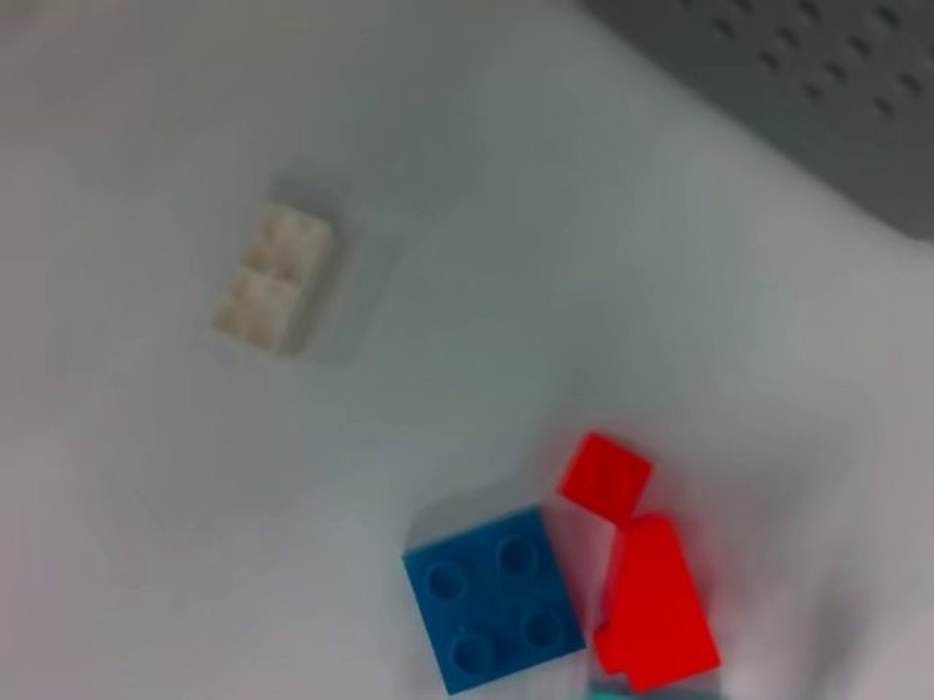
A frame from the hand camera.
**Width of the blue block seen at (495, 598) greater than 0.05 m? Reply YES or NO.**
NO

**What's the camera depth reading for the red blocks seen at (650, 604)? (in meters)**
0.182

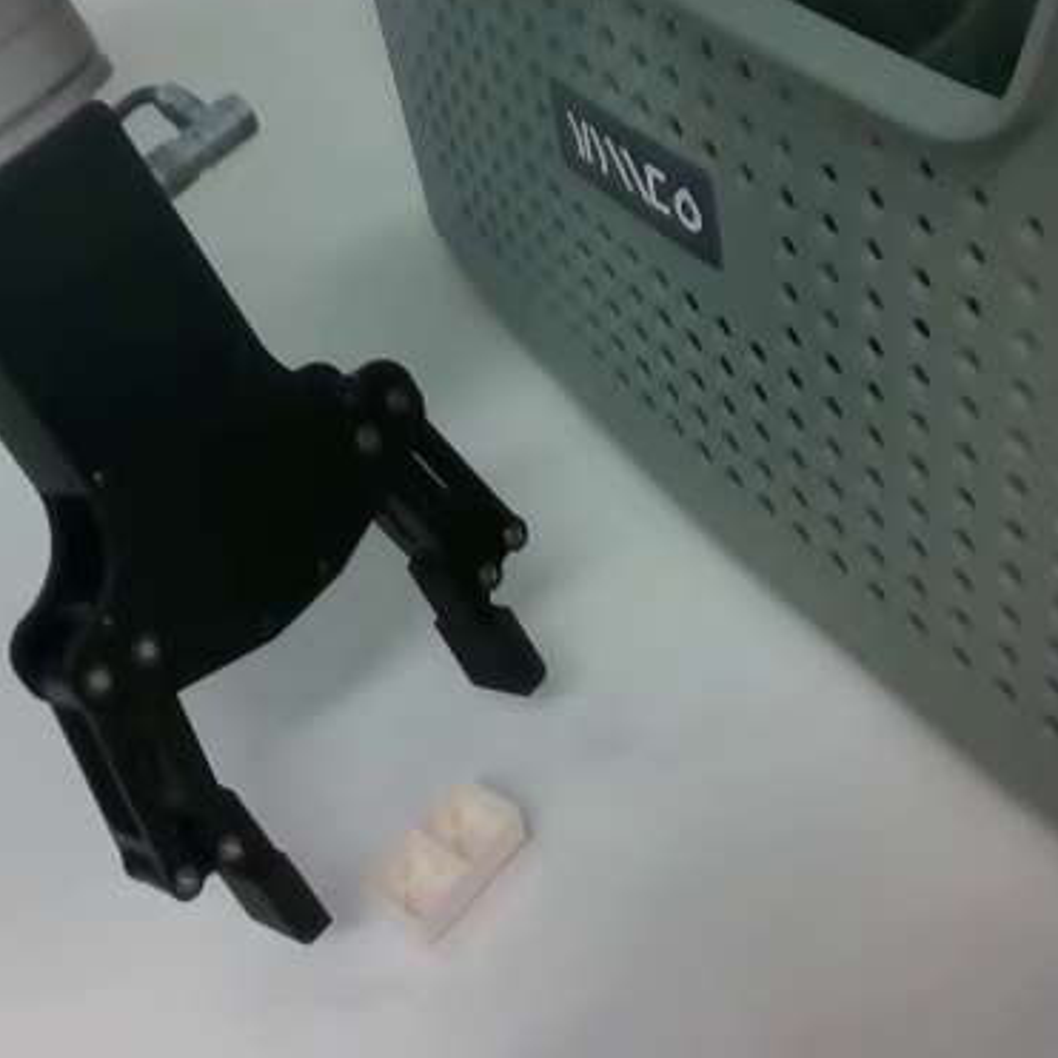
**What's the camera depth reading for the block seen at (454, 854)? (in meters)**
0.342

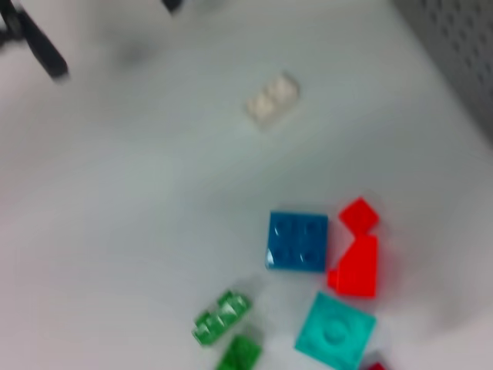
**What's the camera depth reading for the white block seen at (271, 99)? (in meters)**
0.276

